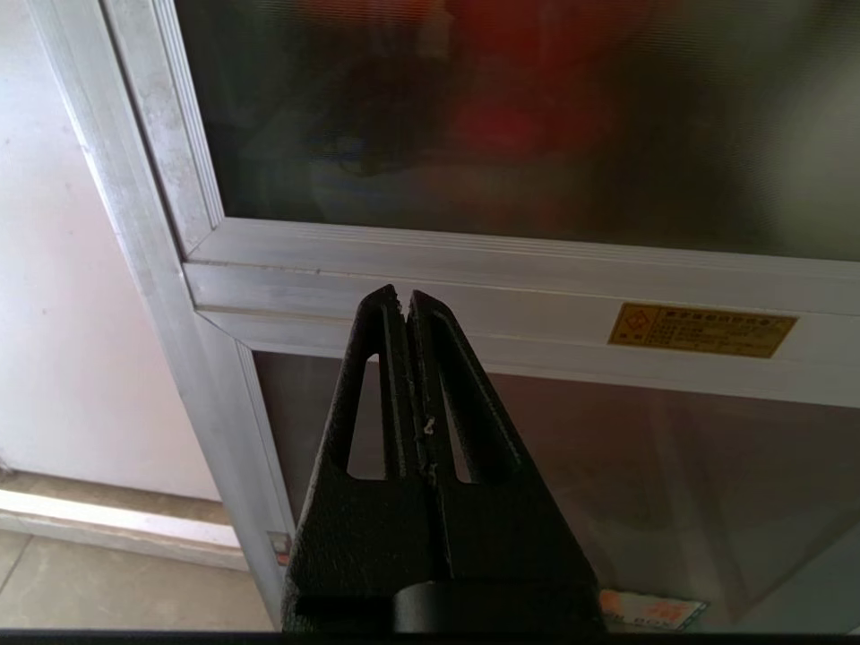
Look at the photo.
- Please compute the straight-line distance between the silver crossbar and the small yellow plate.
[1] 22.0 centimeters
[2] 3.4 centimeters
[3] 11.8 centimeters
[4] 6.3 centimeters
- [3] 11.8 centimeters
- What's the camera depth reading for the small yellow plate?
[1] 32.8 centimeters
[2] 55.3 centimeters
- [1] 32.8 centimeters
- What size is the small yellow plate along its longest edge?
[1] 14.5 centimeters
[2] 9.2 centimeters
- [2] 9.2 centimeters
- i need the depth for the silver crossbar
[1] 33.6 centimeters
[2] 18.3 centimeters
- [1] 33.6 centimeters
